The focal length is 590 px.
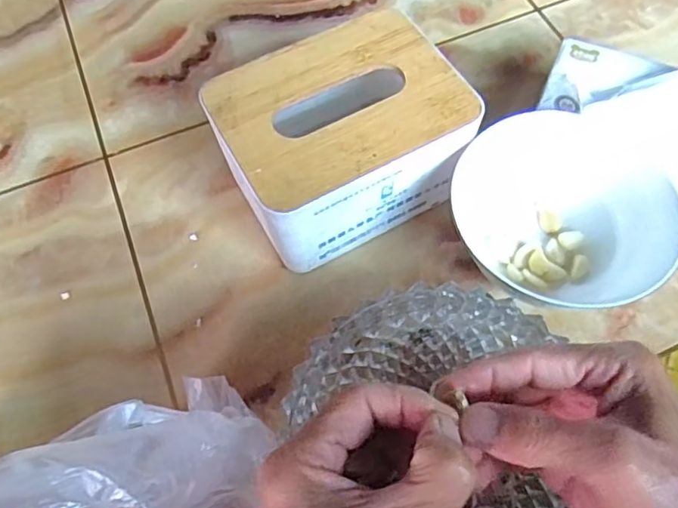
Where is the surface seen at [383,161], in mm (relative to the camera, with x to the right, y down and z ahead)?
(27, -57, 353)

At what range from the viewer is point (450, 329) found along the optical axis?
38.4 centimetres

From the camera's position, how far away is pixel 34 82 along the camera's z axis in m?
0.517

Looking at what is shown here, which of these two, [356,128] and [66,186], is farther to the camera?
[66,186]

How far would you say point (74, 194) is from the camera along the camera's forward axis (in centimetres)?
46.3

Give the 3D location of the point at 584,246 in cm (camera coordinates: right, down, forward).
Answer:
(16.8, -0.5, 39.5)

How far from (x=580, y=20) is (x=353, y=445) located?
46.1cm

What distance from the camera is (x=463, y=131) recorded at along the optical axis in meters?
0.368

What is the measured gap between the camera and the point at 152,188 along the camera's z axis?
46.1cm

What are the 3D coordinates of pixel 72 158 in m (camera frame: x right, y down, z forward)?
(-0.217, -0.078, 0.479)

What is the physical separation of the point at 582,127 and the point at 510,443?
246mm

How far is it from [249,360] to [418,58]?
0.232 m

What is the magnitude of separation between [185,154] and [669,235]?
359mm

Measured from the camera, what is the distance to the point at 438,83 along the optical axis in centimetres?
37.7

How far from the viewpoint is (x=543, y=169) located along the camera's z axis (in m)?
0.409

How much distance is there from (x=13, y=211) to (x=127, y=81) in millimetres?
147

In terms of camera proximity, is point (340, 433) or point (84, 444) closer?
point (84, 444)

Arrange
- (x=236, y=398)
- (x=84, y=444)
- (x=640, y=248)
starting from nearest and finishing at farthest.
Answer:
(x=84, y=444), (x=236, y=398), (x=640, y=248)

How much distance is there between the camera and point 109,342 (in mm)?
407

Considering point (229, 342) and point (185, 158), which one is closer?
point (229, 342)

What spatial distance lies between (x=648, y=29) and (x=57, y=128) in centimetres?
52.9

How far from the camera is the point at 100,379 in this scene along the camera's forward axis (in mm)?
396

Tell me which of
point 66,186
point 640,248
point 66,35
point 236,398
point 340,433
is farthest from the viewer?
point 66,35
